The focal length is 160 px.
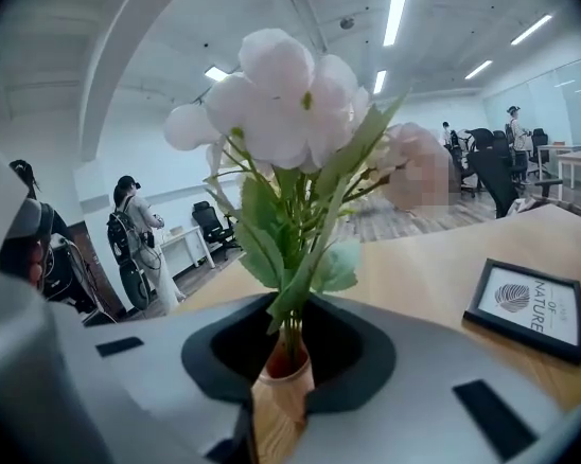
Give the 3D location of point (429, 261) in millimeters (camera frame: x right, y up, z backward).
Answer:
(291, -67, -272)

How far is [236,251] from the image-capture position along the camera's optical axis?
2952 mm

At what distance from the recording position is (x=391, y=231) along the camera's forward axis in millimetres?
1896

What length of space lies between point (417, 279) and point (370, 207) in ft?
10.828

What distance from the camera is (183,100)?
6.676 ft

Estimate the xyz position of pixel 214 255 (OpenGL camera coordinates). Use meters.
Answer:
(-1.536, -0.502, -3.077)

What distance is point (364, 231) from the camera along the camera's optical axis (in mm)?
2186

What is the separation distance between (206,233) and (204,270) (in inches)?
28.88

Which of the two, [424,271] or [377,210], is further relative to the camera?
[377,210]

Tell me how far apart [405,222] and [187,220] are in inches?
140.87

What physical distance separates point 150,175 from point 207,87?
6.197 ft

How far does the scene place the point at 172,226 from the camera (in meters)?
2.365

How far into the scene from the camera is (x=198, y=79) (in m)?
1.795

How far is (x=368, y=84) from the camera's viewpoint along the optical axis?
3.224 meters

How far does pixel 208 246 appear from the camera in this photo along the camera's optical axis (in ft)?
9.863

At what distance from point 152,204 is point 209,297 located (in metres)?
2.615

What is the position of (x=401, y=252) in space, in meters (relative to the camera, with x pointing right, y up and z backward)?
(0.261, -0.053, -0.335)

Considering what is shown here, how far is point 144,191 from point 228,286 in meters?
2.654

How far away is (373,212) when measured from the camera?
2769 mm
